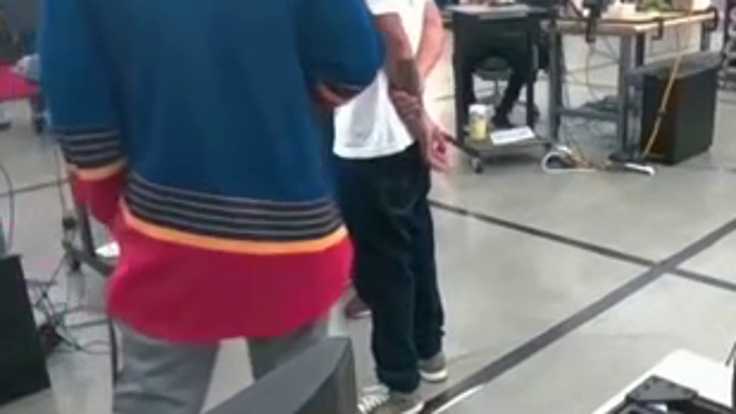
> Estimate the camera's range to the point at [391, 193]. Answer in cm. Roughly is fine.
Around 218 cm.
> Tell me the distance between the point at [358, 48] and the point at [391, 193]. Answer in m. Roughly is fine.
Around 0.95 m.
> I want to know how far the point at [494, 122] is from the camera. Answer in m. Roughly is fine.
Around 5.04 m.
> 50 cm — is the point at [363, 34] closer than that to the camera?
No.
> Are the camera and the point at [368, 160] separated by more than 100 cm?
Yes.
